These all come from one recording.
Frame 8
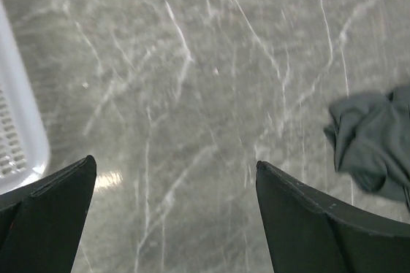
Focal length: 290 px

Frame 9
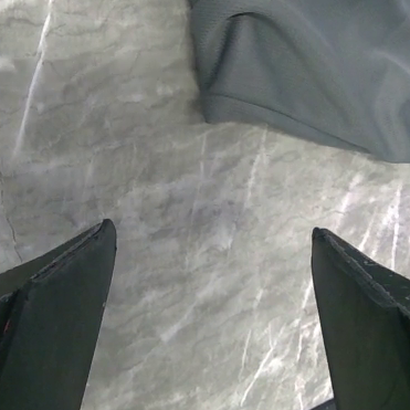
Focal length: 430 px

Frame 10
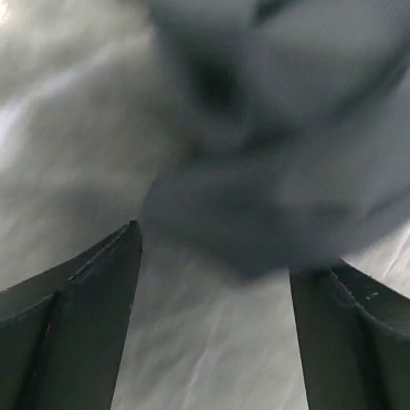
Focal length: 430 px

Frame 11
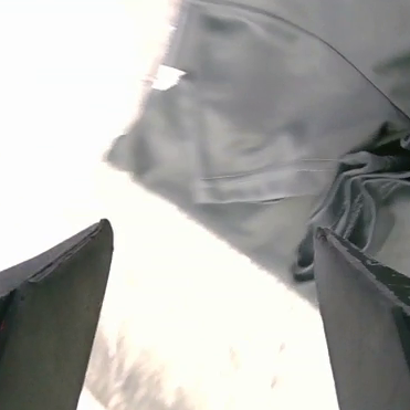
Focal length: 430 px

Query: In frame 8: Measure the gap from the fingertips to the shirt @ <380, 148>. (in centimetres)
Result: 36.4cm.
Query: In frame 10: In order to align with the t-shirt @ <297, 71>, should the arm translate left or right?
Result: Right.
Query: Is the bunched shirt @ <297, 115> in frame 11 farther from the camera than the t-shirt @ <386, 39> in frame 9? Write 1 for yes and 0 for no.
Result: 1
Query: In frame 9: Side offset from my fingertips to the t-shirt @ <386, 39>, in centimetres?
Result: Right 8.9cm.
